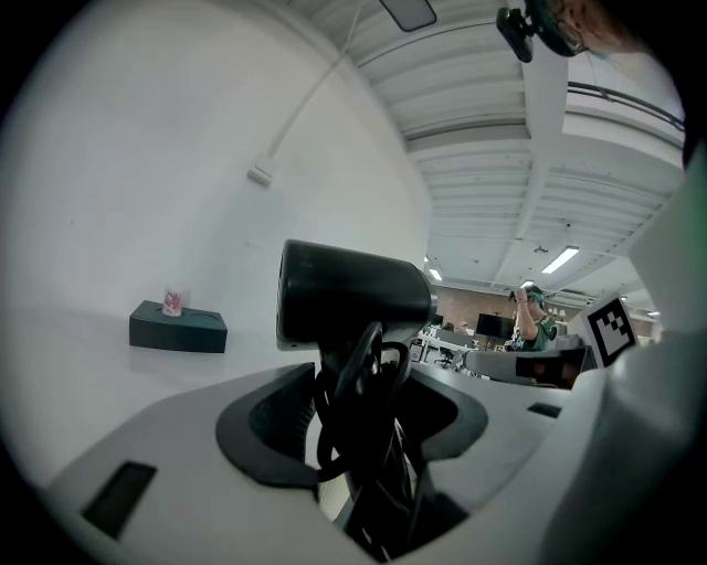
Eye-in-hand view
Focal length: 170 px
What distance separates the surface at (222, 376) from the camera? 465 mm.
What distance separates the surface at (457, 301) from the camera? 4983 mm.
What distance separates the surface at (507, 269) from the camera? 3178 mm.
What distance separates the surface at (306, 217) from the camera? 666 mm.
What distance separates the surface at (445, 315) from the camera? 5122 mm.
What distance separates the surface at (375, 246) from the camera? 1091 mm.
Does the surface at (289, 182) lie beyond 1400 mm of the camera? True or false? False.
